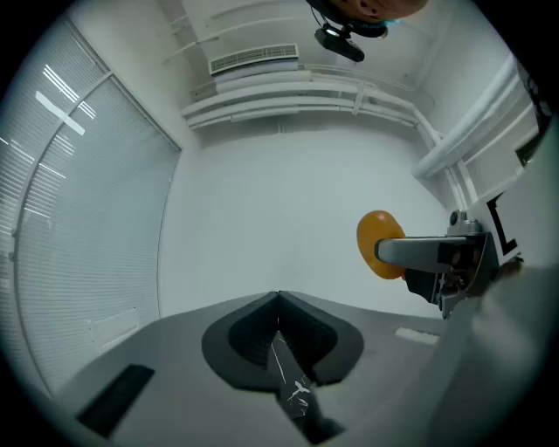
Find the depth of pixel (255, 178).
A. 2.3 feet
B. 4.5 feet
B
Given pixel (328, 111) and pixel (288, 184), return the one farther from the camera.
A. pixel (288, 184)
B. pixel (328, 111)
B
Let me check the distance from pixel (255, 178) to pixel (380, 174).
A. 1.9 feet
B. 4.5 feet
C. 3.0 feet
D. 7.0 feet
B
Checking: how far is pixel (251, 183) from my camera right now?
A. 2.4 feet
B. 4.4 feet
B
